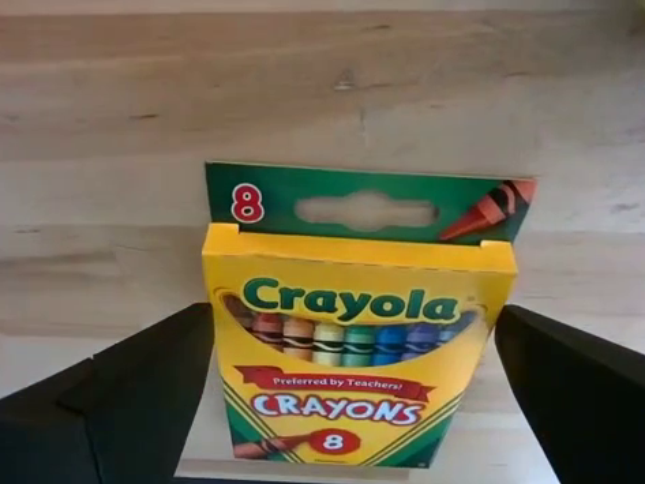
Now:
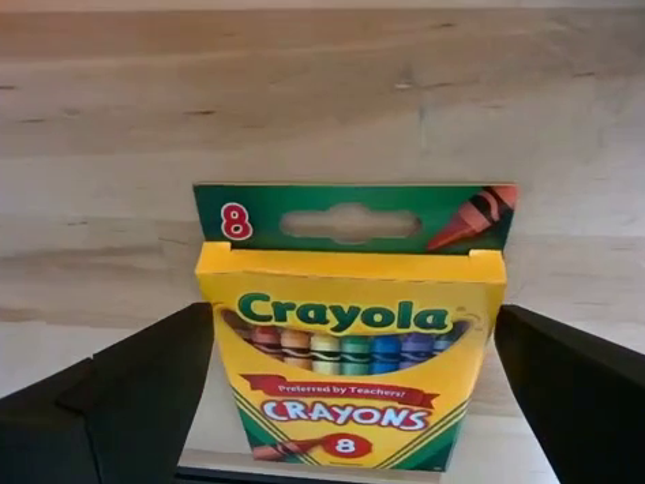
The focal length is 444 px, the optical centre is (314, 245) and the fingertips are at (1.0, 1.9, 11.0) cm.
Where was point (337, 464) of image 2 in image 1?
[321, 461]
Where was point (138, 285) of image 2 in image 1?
[94, 293]
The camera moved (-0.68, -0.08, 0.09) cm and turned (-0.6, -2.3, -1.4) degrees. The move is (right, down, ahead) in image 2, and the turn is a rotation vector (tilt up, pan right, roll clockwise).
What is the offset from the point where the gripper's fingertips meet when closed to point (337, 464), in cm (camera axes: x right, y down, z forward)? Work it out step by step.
Match in image 1: (321, 461)
Lens distortion: small
Corrected for the turn = (321, 461) rotated by (0.6, 2.3, 1.4) degrees = (334, 456)
Disparity in y = 456 - 464 = -8 px, too small to triangulate
Depth ≈ 14.3 cm
Right of the camera = (x - centre x) × depth / focal length = (337 - 314) × 14.3 / 444 = 0.7 cm
Down from the camera = (y - centre y) × depth / focal length = (464 - 245) × 14.3 / 444 = 7.1 cm
Offset = (right, down, depth) - fingertips = (0.7, 7.1, 14.3) - (1.0, 1.9, 11.0) = (-0.3, 5.2, 3.3) cm
Between the fingers? no
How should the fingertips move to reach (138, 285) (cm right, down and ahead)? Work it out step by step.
Match in image 1: (94, 293)
Lens distortion: small
Corrected for the turn = (94, 293) rotated by (0.6, 2.3, 1.4) degrees = (115, 282)
Disparity in x = 115 - 138 = -23 px
Pixels from centre = 115 - 314 = -199 px
Depth = (focal length × move right - pixels from centre × move ahead) / disparity = (444 × (-0.68) - (-199) × 0.09) / (-23) = (-301.92 - (-17.91)) / (-23) = -284.01 / (-23) = 12.3 cm
Right of the camera = (x - centre x) × depth / focal length = (138 - 314) × 12.3 / 444 = -4.9 cm
Down from the camera = (y - centre y) × depth / focal length = (285 - 245) × 12.3 / 444 = 1.1 cm
Offset = (right, down, depth) - fingertips = (-4.9, 1.1, 12.3) - (1.0, 1.9, 11.0) = (-5.9, -0.8, 1.3) cm
Between the fingers? no
